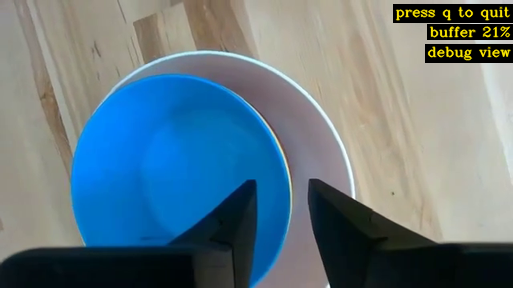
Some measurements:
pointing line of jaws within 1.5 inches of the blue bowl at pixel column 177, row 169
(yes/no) no
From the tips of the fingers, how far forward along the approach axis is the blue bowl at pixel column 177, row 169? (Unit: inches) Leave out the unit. 2.1
